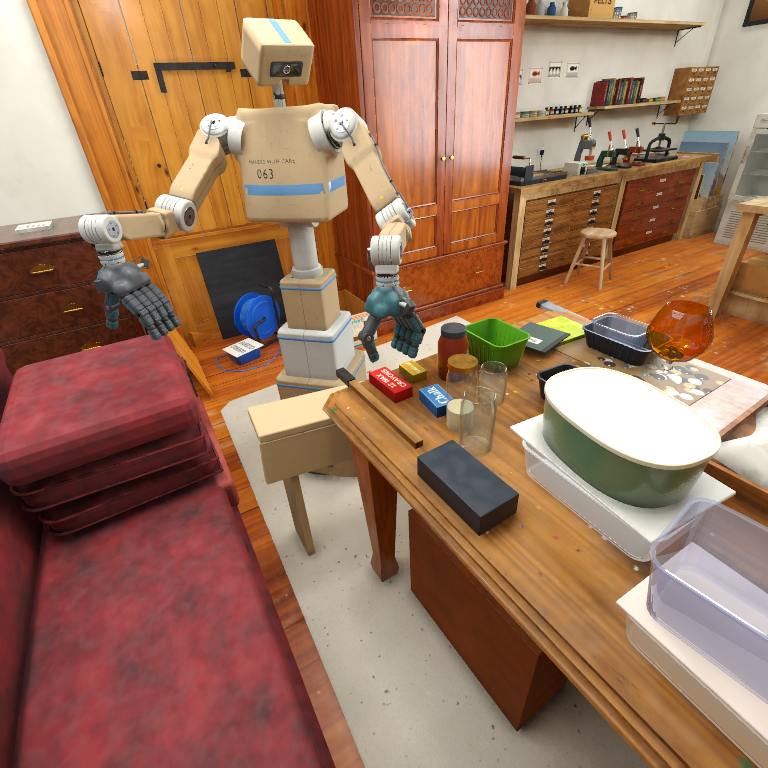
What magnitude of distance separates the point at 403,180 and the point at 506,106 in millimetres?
931

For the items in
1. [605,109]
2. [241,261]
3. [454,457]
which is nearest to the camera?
[454,457]

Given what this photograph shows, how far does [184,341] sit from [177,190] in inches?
70.91

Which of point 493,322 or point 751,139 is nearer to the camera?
point 493,322

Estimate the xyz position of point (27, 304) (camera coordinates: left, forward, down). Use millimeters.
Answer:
(1783, 2144, -398)

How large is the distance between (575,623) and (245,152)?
1626 mm

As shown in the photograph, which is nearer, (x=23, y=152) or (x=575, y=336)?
(x=575, y=336)

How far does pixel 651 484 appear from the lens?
70.0cm

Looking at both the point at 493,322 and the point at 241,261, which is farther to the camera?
the point at 241,261

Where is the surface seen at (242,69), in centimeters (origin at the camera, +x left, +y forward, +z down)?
(92.6, 280.5, -205.8)

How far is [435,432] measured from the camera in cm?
108.0

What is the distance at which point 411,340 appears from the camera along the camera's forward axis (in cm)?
117.2

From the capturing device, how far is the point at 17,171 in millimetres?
2362

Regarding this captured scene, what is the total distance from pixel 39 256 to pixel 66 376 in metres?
1.085

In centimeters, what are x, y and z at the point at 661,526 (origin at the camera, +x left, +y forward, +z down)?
(-45.5, 70.3, 23.4)

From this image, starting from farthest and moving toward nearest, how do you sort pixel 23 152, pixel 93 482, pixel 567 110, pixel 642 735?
pixel 567 110
pixel 23 152
pixel 93 482
pixel 642 735

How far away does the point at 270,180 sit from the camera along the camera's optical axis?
1.473 meters

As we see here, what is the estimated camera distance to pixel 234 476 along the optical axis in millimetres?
2074

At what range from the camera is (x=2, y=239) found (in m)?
2.049

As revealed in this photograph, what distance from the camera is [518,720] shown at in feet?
3.737

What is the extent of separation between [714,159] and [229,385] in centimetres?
556.2

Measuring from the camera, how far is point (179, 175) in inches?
55.33

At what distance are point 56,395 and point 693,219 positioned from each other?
6020 mm
